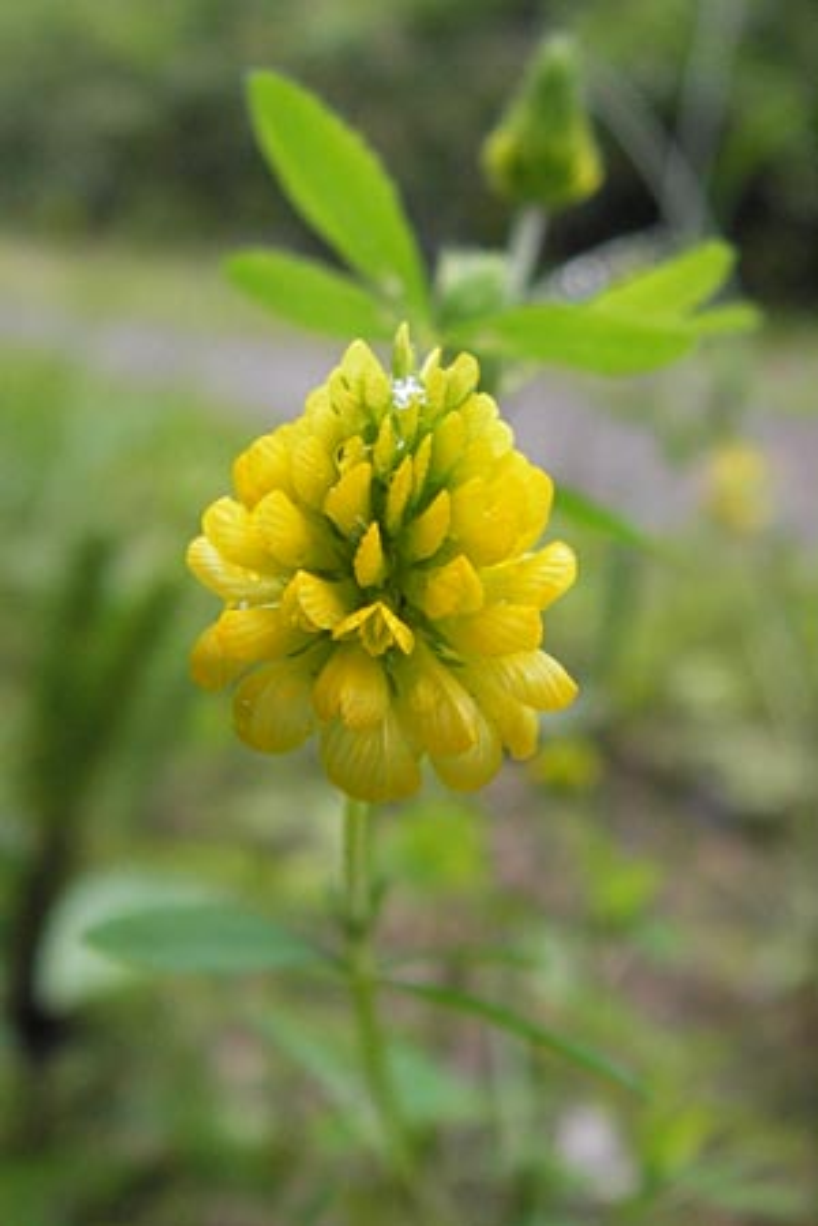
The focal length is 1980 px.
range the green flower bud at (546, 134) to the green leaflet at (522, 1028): 4.2 centimetres
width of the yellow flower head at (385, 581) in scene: 1.1 centimetres
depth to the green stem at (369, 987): 6.9 centimetres
